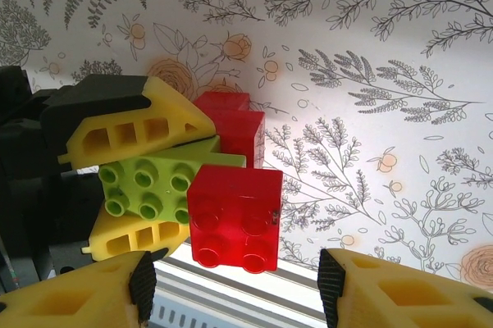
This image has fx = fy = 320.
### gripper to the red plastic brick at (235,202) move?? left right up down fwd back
left: 0.000 metres, then up: 0.010 metres, then forward: 0.018 metres

